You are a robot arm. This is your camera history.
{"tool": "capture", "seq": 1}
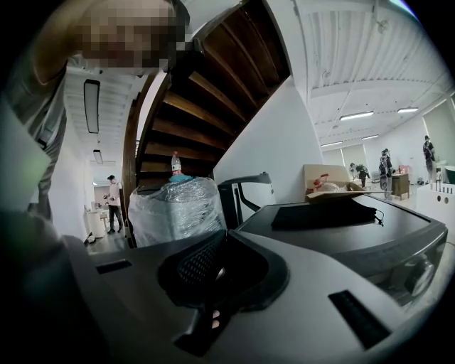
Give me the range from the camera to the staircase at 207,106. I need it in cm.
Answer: 110.6 cm.
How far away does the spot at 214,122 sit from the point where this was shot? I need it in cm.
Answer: 126.0 cm.
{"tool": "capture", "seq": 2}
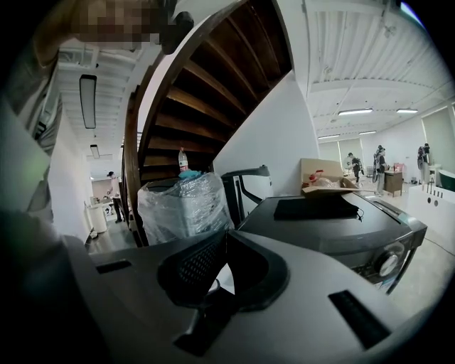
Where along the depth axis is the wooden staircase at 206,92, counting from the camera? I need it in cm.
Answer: 93.1 cm.
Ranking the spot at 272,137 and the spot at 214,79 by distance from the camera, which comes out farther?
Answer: The spot at 272,137.
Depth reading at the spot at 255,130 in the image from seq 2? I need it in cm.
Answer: 157.9 cm.
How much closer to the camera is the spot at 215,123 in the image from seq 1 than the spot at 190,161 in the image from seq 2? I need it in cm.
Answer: 46.3 cm.
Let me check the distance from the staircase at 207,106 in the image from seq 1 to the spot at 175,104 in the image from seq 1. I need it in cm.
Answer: 40.6 cm.
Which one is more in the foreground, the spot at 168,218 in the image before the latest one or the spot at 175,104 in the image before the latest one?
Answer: The spot at 168,218 in the image before the latest one.
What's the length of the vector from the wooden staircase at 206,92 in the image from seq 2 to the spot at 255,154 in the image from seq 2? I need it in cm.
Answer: 110.9 cm.
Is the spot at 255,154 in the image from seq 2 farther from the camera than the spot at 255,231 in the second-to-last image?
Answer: Yes.
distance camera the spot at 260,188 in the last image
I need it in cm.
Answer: 116.2 cm.
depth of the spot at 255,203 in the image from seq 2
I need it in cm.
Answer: 114.2 cm.
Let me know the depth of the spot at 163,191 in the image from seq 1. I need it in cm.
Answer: 47.8 cm.
